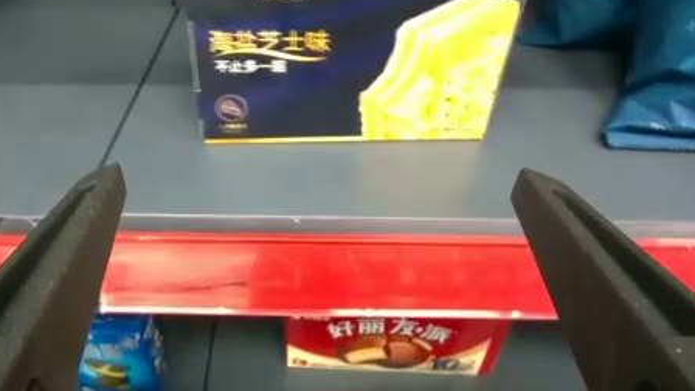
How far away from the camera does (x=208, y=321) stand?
63.7 centimetres

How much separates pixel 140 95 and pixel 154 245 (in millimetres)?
131

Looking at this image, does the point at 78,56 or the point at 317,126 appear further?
the point at 78,56

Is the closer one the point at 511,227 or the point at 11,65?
the point at 511,227

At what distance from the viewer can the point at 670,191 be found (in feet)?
0.88

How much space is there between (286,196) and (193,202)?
45 millimetres

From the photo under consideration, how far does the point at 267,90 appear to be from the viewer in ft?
0.85

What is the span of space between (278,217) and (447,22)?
0.12 meters

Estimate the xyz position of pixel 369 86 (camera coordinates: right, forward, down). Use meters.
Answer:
(0.011, 0.265, -0.056)

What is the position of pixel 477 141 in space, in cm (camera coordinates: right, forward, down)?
(7.1, 29.3, -3.0)

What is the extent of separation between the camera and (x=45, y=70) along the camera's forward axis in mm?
330

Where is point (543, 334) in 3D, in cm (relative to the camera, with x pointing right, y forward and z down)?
(24.7, 67.6, 17.8)

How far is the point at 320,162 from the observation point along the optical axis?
0.882 ft

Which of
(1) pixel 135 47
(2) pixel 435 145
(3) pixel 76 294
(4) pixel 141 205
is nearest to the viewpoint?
(3) pixel 76 294

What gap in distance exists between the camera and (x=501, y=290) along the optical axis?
247 millimetres

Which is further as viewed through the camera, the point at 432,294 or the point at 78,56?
the point at 78,56

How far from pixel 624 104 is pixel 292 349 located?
1.415ft

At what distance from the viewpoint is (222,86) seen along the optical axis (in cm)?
25.5

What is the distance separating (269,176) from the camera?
0.842 ft

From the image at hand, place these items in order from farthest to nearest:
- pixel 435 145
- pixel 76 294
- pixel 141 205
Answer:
1. pixel 435 145
2. pixel 141 205
3. pixel 76 294

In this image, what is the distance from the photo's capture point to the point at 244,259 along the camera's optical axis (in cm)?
23.2

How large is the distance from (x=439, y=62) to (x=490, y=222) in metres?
0.08

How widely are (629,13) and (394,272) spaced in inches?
10.22
